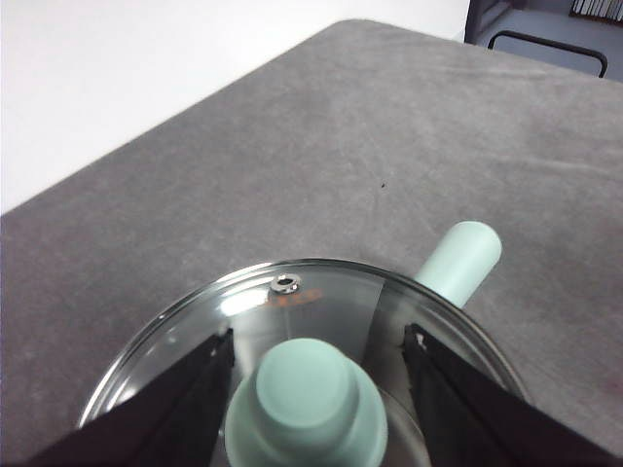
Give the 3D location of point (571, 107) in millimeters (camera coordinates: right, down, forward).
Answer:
(322, -161, 566)

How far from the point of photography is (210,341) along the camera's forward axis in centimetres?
10.9

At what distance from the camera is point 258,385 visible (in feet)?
0.395

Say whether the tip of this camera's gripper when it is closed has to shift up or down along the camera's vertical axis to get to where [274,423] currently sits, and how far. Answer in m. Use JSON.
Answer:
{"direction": "down", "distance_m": 0.020}

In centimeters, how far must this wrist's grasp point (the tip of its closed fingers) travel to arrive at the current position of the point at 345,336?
8.7

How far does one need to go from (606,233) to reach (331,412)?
0.400m

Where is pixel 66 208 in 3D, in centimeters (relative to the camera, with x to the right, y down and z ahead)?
(-25.3, -2.5, 44.6)

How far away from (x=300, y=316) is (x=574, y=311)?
0.261 m

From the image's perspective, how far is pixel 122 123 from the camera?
1.678 ft

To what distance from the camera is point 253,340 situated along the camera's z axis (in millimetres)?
197

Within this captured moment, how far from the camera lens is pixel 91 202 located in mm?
451

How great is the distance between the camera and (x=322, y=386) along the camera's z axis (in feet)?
0.397

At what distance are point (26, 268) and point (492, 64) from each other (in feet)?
2.083

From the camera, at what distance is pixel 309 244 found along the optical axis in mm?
409

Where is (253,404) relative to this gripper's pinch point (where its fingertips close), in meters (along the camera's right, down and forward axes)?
(-0.019, 0.017, -0.003)

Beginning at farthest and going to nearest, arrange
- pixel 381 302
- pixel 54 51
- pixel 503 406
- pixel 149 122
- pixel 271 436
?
pixel 149 122, pixel 54 51, pixel 381 302, pixel 271 436, pixel 503 406

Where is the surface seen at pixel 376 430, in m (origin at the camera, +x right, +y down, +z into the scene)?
(0.017, 0.058, 0.131)

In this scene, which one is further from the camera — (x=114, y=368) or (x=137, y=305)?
(x=137, y=305)

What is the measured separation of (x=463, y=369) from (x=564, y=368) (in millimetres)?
281

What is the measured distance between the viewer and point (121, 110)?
0.504 meters

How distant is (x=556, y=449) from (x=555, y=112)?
58.4 centimetres

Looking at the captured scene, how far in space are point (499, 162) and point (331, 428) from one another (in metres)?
0.440

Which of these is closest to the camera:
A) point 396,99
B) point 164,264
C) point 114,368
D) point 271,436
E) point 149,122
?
point 271,436

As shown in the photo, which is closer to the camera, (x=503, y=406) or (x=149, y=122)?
(x=503, y=406)

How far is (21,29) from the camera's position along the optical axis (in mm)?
390

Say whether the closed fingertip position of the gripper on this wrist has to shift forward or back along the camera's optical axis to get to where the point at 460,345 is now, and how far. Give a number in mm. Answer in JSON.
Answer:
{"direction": "forward", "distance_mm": 64}

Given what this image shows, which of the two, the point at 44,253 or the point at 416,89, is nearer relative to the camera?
the point at 44,253
